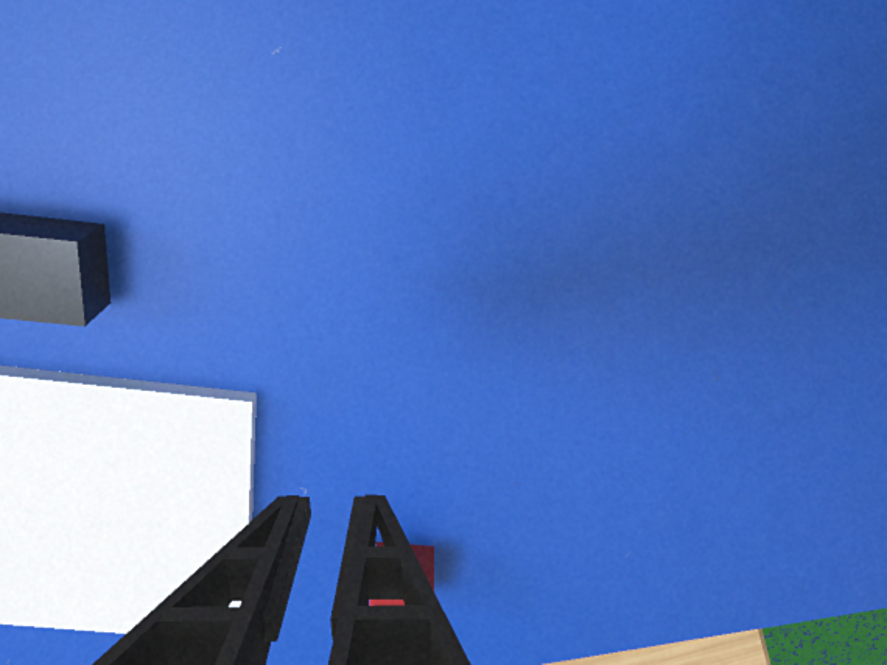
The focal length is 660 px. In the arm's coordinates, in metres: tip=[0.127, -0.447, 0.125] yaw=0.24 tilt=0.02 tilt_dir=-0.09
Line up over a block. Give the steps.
Block: at (5, 265)
Spot straight below the gripper: (365, 345)
Offset right in the picture ≈ -0.094 m
Offset up in the picture ≈ 0.034 m
Picture right, in the arm's axes = (cos(yaw), sin(yaw)) = (cos(0.24), sin(0.24)) = (0.971, 0.238)
Picture up, in the arm's axes = (-sin(yaw), cos(yaw)) = (-0.238, 0.971)
Move = offset right · picture right + offset up · picture up = -0.094 · (0.971, 0.238) + 0.034 · (-0.238, 0.971) = (-0.099, 0.011) m
Goal = tip + move = (0.127, -0.447) + (-0.099, 0.011) = (0.028, -0.436) m
Length of the move = √((-0.099)² + 0.011²) = 0.100 m
Already lined up (within 0.02 m)? 0.100 ≥ 0.02, so no
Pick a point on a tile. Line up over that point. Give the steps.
Tile: at (72, 488)
Spot straight below the gripper: (365, 345)
Offset right in the picture ≈ -0.100 m
Offset up in the picture ≈ -0.050 m
Picture right, in the arm's axes = (cos(yaw), sin(yaw)) = (cos(0.24), sin(0.24)) = (0.971, 0.238)
Picture up, in the arm's axes = (-sin(yaw), cos(yaw)) = (-0.238, 0.971)
Move = offset right · picture right + offset up · picture up = -0.100 · (0.971, 0.238) + (-0.050) · (-0.238, 0.971) = (-0.085, -0.072) m
Goal = tip + move = (0.127, -0.447) + (-0.085, -0.072) = (0.042, -0.519) m
Length of the move = √((-0.085)² + (-0.072)²) = 0.111 m
Already lined up (within 0.02 m)? 0.111 ≥ 0.02, so no
